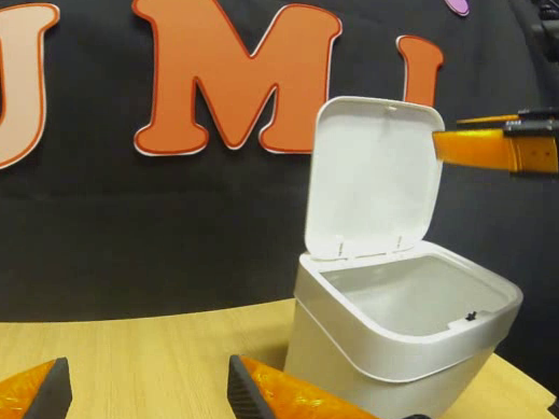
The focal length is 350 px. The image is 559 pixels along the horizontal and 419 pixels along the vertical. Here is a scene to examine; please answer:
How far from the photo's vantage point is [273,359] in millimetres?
585

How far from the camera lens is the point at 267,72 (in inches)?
21.17

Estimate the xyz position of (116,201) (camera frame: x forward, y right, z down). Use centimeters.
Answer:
(51.2, -26.1, -1.5)

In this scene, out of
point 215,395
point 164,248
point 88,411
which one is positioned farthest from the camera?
point 164,248

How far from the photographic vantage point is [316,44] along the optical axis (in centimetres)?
55.6

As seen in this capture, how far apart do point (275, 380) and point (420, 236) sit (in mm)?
374

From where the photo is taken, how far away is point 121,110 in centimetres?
45.9

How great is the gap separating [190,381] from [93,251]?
0.310 meters

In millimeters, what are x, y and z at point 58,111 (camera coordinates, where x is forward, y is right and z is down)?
(414, -313, -173)

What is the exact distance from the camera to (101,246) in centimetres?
52.8

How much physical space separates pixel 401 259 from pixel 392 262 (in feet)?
0.048

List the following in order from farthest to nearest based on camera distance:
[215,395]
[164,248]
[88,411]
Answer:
1. [164,248]
2. [215,395]
3. [88,411]

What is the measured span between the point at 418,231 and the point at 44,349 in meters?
0.657

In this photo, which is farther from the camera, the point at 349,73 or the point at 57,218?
the point at 349,73

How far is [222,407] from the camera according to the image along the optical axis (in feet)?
1.470

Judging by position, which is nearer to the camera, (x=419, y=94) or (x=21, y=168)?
(x=21, y=168)

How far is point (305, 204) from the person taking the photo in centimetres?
67.1

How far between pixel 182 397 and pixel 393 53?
0.816m

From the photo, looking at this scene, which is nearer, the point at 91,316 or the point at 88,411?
the point at 88,411

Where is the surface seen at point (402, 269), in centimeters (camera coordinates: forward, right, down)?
(43.1, 16.8, 8.4)

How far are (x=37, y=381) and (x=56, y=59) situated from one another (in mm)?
498

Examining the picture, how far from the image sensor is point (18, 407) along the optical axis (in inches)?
2.71

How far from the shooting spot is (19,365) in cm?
41.4
